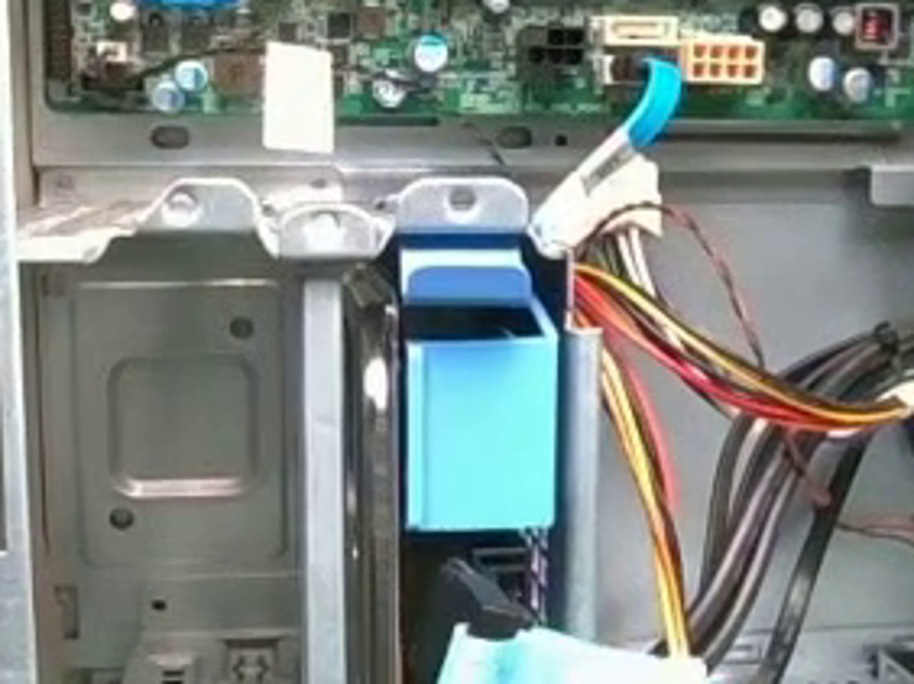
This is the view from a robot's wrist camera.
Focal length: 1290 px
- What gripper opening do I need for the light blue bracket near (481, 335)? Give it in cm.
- about 2.1 cm
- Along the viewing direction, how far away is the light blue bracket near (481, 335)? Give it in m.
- about 0.178 m
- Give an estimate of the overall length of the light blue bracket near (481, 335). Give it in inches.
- about 1.6 in
